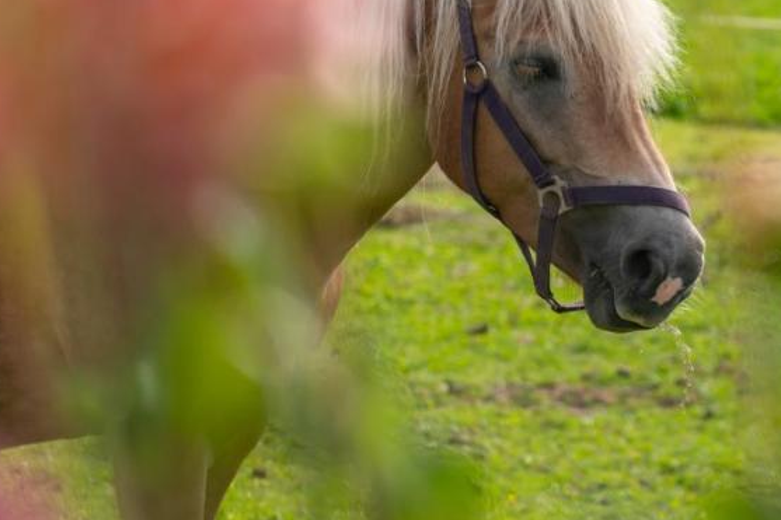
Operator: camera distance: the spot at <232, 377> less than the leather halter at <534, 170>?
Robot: yes
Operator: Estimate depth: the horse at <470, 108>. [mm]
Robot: Close to 4660 mm.
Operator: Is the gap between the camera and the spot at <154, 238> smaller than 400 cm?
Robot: yes
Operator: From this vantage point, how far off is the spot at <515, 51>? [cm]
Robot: The depth is 458.7 cm.
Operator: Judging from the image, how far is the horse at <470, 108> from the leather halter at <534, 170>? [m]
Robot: About 0.156 m.
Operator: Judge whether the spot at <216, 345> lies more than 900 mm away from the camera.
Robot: yes
